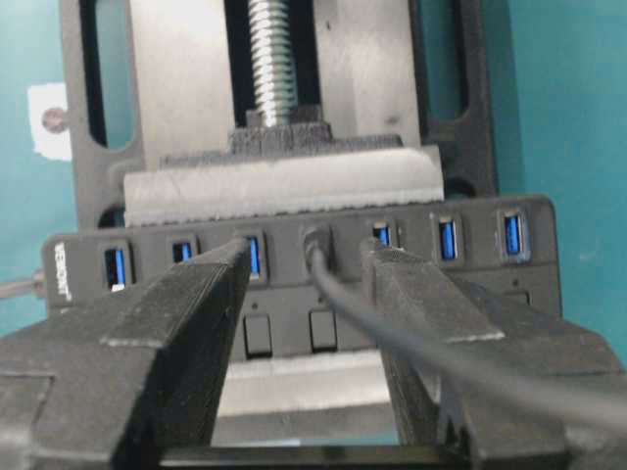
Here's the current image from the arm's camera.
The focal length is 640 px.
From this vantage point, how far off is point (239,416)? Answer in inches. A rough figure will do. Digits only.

8

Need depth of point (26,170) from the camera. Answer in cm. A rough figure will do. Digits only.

26

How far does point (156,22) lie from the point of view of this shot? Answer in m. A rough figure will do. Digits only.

0.23

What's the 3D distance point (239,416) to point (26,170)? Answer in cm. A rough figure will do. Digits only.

13

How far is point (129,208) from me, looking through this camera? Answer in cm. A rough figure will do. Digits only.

20

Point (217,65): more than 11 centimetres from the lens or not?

Yep

